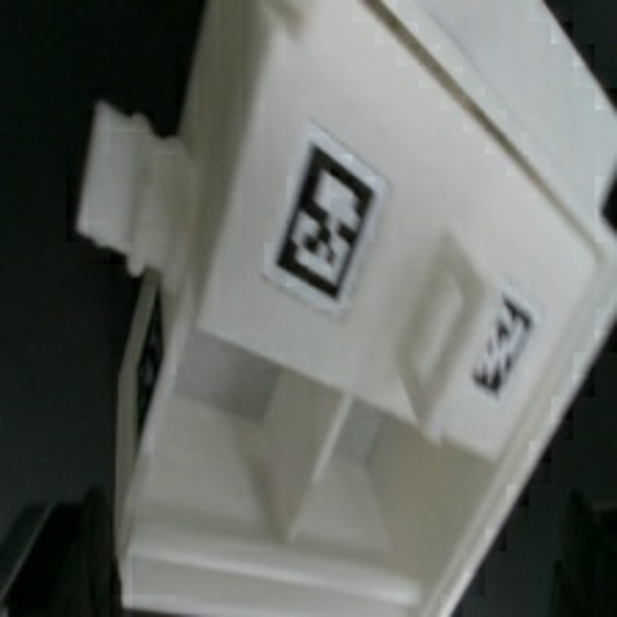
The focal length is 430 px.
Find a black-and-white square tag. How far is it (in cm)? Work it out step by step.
Location: (329, 227)
Opposite edges: (288, 208), (370, 234)
Size in the image = sqrt((370 - 288)**2 + (234 - 208)**2) = 86 px
Real size ~ 2.2 cm
Depth = focal length * real size / size in the image = 430 * 2.2 / 86 = 11.0 cm
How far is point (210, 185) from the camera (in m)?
0.108
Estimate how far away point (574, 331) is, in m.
0.157
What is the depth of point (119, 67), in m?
0.135
